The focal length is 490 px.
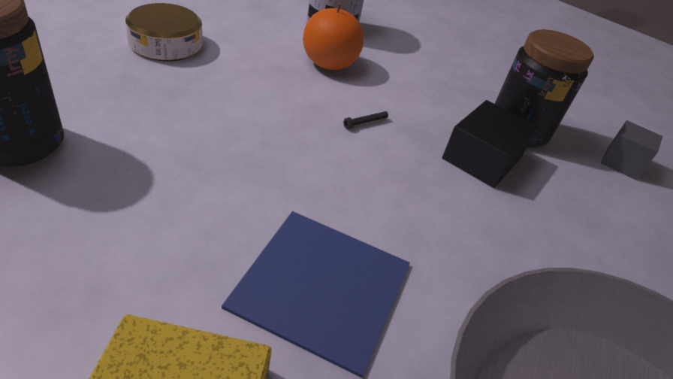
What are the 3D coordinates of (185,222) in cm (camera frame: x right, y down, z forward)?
(-12.3, 2.7, 40.2)

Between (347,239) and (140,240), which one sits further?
(347,239)

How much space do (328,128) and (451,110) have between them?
0.540 ft

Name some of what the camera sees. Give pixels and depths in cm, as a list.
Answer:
- can (164, 31): 55.0 cm
- tile (320, 292): 36.9 cm
- jar (545, 80): 50.1 cm
- box (489, 143): 47.9 cm

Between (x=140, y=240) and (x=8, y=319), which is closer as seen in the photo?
(x=8, y=319)

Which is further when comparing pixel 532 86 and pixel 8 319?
pixel 532 86

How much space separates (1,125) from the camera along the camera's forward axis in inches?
15.04

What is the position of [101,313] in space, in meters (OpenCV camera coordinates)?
(-0.159, 0.084, 0.333)

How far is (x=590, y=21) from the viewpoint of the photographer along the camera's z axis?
0.894 metres

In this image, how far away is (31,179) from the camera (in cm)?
40.9

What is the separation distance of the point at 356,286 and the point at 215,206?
0.456ft

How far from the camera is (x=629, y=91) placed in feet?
2.332

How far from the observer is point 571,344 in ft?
1.217

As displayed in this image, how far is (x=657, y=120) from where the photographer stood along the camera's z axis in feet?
2.164

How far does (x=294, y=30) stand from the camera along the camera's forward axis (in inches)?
26.78

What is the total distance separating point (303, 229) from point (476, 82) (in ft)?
1.214

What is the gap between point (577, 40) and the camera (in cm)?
52.3

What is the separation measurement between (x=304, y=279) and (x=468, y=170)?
0.738 feet
